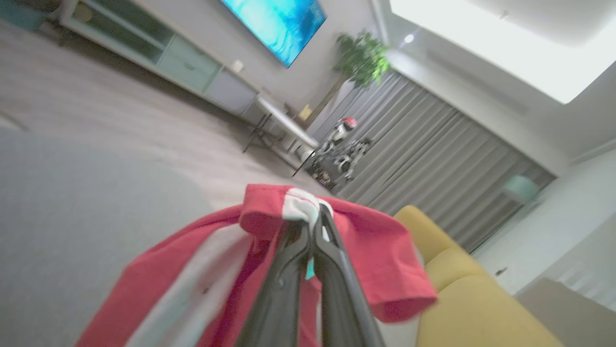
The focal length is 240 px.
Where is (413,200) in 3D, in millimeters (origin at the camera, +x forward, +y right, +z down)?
(3423, 1516, 109)

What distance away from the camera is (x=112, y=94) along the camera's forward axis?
4.520ft

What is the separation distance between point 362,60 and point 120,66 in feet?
8.717

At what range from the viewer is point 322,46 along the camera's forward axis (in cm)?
292.3

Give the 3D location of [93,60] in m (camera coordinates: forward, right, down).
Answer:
(1.507, -1.431, -0.879)

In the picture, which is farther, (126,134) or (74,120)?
(126,134)

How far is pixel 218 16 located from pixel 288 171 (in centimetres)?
157.4

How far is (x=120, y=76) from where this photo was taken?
5.325ft

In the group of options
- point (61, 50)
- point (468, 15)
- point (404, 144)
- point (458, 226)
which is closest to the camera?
point (61, 50)

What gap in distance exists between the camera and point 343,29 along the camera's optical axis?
2.916m

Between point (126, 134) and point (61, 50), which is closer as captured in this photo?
point (126, 134)

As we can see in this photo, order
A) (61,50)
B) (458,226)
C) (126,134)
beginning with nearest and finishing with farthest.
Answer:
(126,134) < (61,50) < (458,226)

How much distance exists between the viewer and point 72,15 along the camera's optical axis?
1.296 meters

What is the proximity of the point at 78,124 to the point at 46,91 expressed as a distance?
0.772 ft

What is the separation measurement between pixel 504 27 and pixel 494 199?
1.985m

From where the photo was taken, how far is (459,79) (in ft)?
10.259

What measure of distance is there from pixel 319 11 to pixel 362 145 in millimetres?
1721

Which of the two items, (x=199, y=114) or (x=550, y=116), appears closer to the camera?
(x=199, y=114)

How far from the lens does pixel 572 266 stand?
122.4cm

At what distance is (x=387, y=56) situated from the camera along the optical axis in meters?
3.662

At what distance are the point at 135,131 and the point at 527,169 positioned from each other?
3996mm

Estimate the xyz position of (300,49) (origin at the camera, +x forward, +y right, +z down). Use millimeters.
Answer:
(2686, -91, -1636)

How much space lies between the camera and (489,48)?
2.163 metres
